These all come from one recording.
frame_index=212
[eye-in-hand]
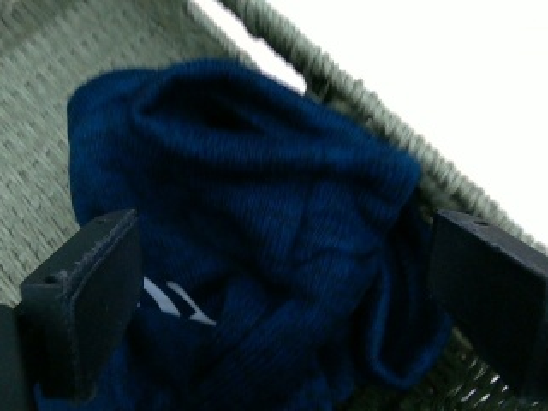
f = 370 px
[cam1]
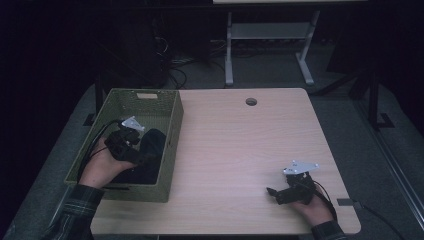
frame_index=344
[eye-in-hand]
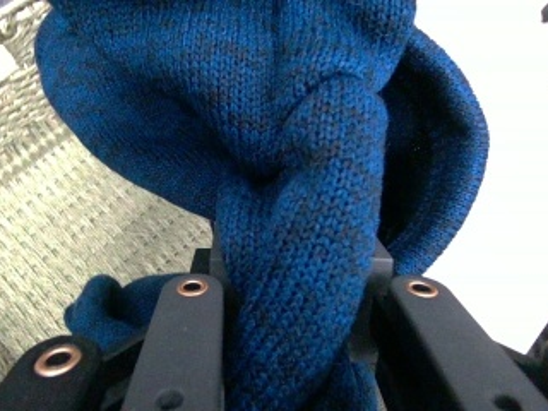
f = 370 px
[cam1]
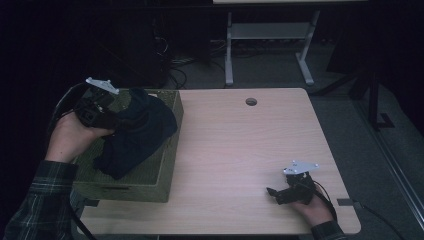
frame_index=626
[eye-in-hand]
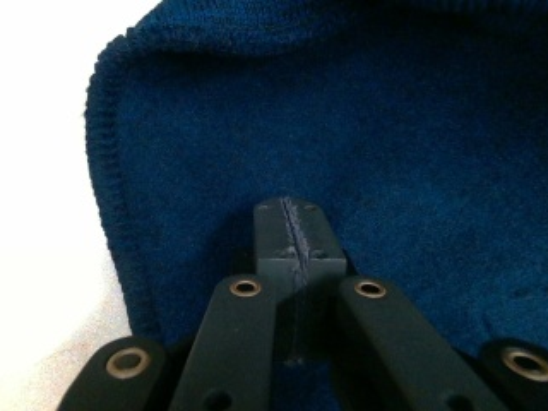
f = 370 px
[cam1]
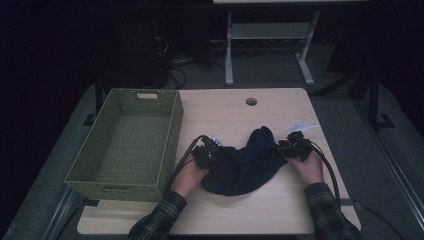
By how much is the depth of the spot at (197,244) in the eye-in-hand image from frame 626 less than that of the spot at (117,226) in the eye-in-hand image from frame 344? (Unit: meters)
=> 0.231 m
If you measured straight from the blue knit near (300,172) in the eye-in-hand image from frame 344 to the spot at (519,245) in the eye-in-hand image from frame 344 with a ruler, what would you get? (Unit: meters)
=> 0.366 m
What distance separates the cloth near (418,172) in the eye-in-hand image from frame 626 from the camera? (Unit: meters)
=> 0.113 m
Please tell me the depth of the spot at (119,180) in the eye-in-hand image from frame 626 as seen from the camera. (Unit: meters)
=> 0.092 m
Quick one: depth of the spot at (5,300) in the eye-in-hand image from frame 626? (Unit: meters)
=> 0.101 m
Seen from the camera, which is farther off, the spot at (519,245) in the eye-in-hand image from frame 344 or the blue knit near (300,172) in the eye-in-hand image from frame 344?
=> the spot at (519,245) in the eye-in-hand image from frame 344
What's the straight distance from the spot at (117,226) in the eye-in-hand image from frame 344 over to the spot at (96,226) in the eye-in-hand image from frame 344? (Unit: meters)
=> 0.018 m
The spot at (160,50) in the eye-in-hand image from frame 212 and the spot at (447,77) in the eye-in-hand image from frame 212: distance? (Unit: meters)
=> 0.196 m
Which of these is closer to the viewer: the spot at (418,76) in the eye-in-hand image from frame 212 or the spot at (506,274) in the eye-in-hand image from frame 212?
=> the spot at (506,274) in the eye-in-hand image from frame 212
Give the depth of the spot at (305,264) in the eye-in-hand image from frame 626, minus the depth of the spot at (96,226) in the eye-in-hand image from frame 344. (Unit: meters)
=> -0.248 m
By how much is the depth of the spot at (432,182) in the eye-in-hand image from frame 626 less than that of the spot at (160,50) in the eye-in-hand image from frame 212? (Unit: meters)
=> 0.138 m
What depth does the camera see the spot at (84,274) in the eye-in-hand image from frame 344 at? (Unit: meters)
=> 0.313 m
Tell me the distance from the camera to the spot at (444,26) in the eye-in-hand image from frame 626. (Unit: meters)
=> 0.120 m
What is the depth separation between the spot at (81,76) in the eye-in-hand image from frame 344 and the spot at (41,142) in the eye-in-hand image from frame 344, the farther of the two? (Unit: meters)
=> 0.242 m
